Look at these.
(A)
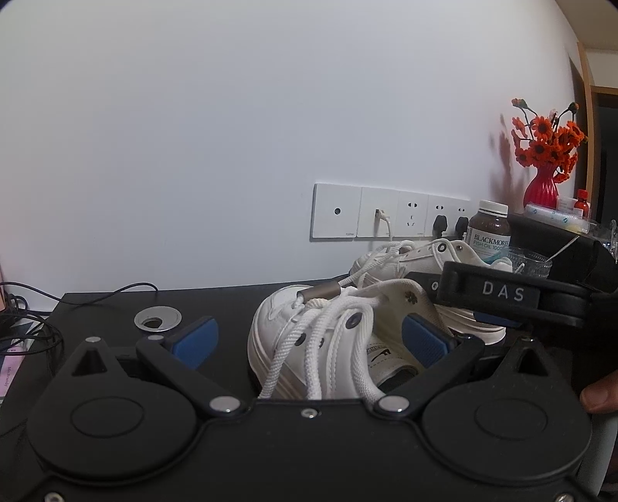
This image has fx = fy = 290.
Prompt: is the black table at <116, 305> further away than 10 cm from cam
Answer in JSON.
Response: {"value": true}

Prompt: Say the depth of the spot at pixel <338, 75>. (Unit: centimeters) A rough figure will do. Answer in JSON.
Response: {"value_cm": 44}

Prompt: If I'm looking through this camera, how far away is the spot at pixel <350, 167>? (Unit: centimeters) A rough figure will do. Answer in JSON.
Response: {"value_cm": 49}

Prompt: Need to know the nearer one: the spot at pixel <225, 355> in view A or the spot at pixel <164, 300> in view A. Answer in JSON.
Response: {"value": "spot at pixel <225, 355> in view A"}

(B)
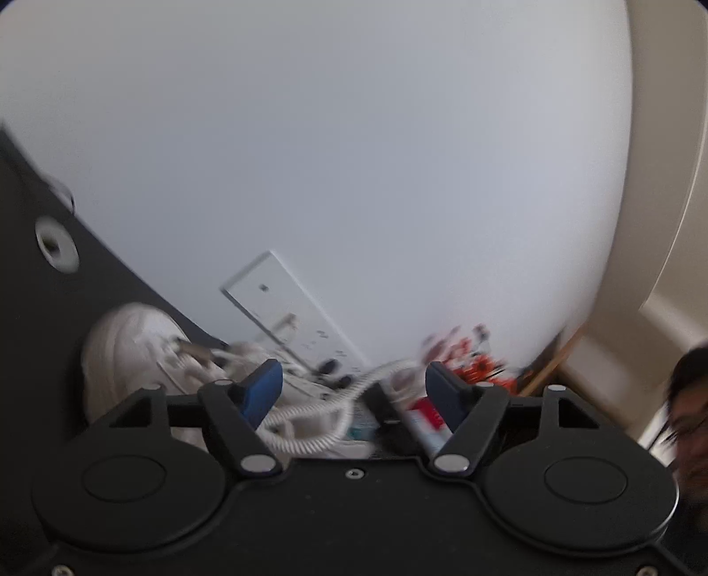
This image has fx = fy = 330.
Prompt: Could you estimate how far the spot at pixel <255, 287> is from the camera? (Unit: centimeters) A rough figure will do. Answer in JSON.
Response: {"value_cm": 53}

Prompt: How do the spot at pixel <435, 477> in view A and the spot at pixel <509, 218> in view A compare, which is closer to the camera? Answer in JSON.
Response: {"value": "spot at pixel <435, 477> in view A"}

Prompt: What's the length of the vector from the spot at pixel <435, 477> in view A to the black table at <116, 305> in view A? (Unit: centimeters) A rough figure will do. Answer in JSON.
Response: {"value_cm": 41}

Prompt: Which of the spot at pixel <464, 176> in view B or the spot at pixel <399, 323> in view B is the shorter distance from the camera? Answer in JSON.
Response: {"value": "spot at pixel <464, 176> in view B"}

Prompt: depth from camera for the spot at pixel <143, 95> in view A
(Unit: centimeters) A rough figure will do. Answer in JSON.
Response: {"value_cm": 32}

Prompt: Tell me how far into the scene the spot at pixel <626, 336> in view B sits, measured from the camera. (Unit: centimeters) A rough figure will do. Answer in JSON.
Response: {"value_cm": 184}

